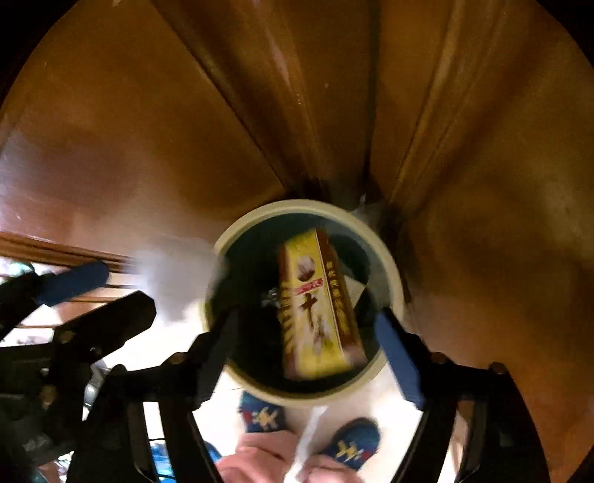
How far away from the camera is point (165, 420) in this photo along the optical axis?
4.5cm

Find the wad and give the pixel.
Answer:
(175, 282)

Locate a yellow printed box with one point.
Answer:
(316, 305)
